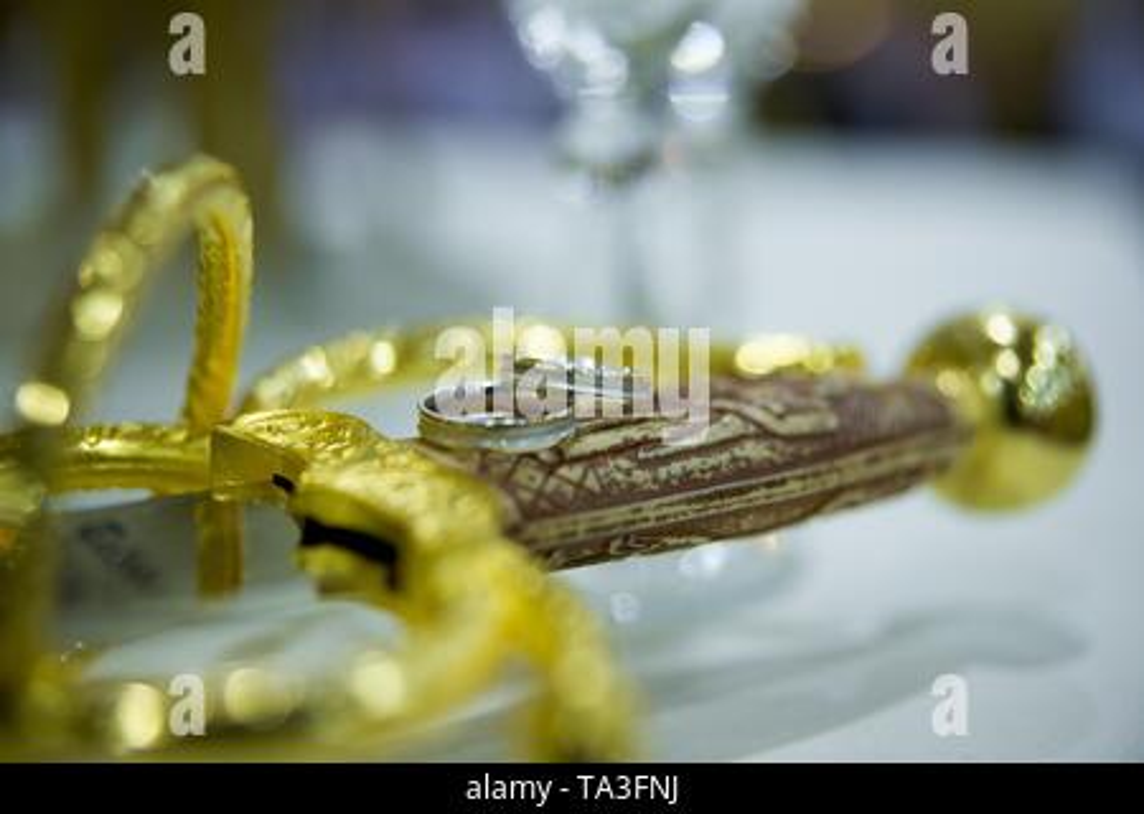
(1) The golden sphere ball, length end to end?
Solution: It comes to about 0.027 meters.
